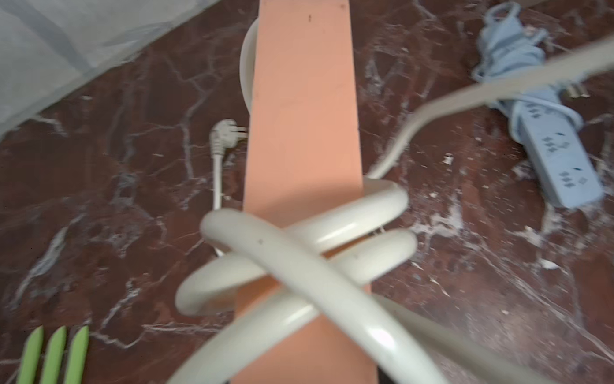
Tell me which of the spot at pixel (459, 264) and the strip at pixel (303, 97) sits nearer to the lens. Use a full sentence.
Of the spot at pixel (459, 264) and the strip at pixel (303, 97), the shallower in depth is the strip at pixel (303, 97).
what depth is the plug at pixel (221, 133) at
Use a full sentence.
From the lens, the plug at pixel (221, 133) is about 38.8 centimeters away.
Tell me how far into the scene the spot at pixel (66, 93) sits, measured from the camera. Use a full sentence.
The spot at pixel (66, 93) is at a depth of 42.1 centimeters.
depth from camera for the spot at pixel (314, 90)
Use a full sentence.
The estimated depth of the spot at pixel (314, 90) from the camera is 8.6 centimeters.
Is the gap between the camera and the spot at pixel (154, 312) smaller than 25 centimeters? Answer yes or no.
No.
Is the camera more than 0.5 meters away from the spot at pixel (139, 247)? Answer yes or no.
No.
